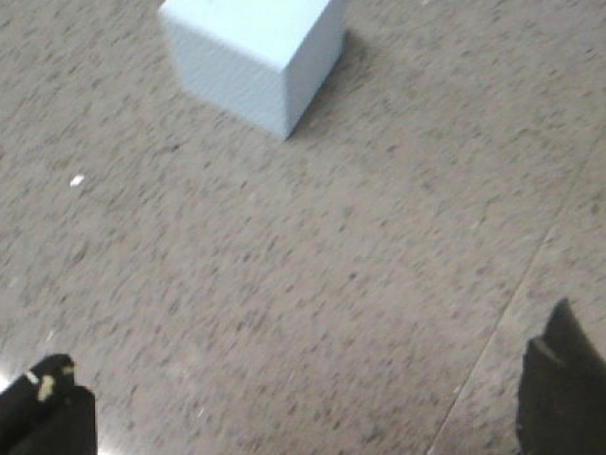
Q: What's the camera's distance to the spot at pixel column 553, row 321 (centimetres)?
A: About 11.6cm.
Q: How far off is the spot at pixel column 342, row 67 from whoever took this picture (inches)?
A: I'd estimate 12.5in.
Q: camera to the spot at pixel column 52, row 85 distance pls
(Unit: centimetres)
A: Somewhere near 31.1cm.
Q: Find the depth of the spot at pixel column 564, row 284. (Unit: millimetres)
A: Its depth is about 274mm.
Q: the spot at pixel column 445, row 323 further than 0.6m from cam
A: No.
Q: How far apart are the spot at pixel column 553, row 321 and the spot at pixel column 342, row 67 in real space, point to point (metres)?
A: The distance is about 0.224m.
